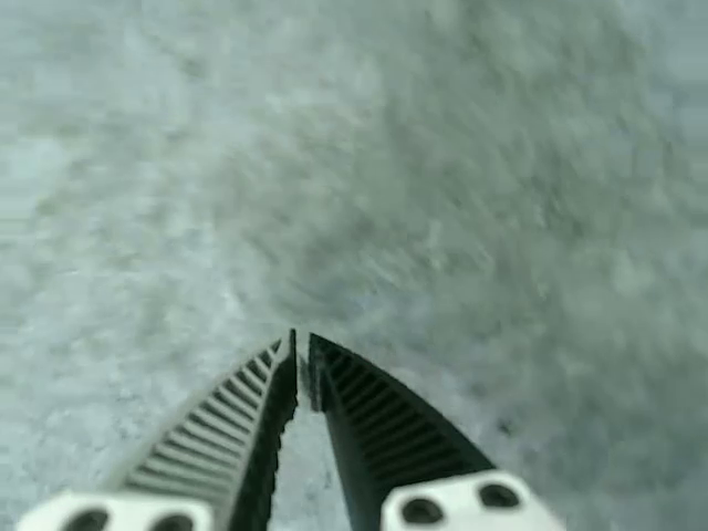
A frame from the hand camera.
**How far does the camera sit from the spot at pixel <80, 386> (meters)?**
0.132 m

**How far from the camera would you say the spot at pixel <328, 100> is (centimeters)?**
11.4 cm

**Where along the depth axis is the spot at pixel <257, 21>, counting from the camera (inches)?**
4.5 in

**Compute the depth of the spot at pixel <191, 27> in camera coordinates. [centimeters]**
11.6 cm

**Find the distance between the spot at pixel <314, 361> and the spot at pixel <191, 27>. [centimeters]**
8.2 cm

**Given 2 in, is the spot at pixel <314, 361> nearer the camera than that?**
no

